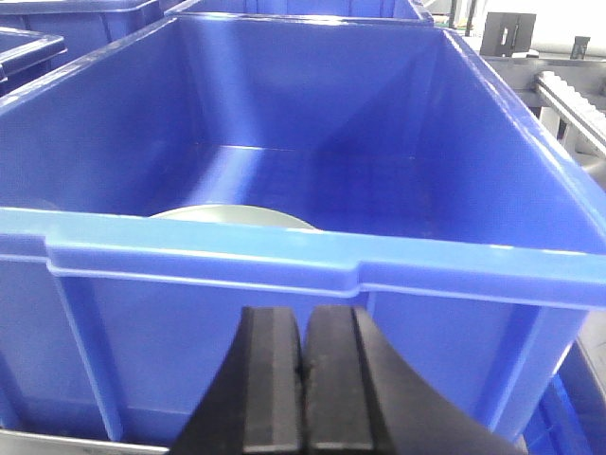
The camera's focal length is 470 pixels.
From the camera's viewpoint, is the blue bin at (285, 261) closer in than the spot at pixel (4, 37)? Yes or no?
Yes.
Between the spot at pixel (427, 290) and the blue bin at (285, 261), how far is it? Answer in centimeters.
It's about 6 centimeters.
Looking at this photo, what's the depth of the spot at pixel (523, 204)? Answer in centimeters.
Depth: 28 centimeters.
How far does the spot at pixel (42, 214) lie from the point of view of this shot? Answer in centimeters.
About 20 centimeters.
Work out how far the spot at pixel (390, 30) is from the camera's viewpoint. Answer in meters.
Roughly 0.56 meters.
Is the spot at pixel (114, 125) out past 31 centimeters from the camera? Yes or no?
Yes.
